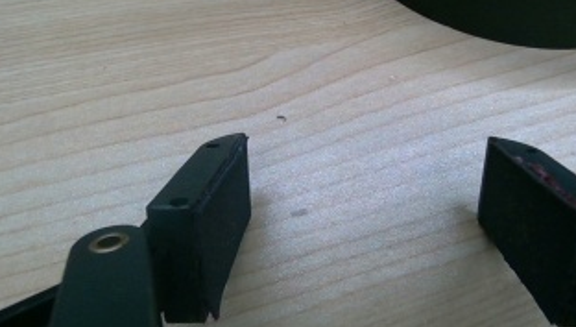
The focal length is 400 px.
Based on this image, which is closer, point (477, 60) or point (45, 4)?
point (477, 60)

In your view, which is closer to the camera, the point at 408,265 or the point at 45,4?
the point at 408,265

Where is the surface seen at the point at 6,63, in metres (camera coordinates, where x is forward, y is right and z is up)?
(0.139, -0.092, 0.033)

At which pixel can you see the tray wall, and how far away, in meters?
(527, 4), 0.112 meters

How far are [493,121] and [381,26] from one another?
5.0 centimetres

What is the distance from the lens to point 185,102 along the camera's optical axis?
12.7 cm

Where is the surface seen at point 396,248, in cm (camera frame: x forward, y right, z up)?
(10.1, 2.8, -2.2)

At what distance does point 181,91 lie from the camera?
0.422 feet

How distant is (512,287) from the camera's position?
0.094 m

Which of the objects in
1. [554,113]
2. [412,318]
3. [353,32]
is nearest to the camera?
[412,318]

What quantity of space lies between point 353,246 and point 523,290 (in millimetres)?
42

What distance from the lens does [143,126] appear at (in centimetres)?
12.4

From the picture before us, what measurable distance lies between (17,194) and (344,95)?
0.314 ft

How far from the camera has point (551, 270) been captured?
0.067 m

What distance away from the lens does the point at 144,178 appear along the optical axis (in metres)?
0.116

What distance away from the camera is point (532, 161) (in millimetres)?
74

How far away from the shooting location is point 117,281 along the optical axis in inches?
2.31
